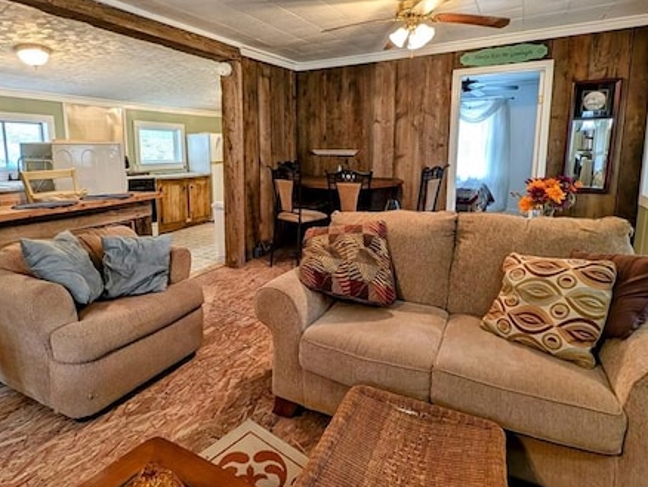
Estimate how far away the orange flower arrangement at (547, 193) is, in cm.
222.3
